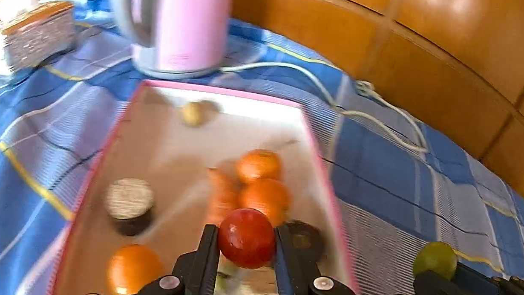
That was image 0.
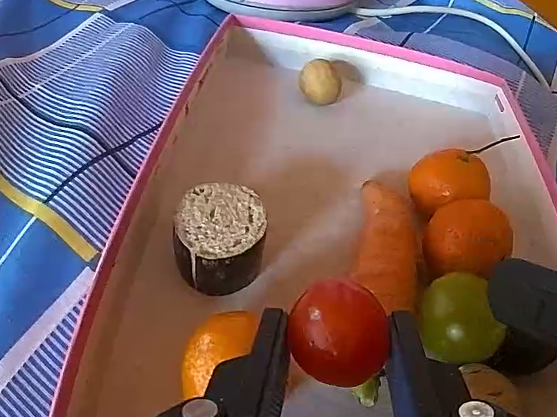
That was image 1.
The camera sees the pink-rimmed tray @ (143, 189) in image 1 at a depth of 6 inches.
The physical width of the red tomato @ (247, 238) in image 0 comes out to 1 inch.
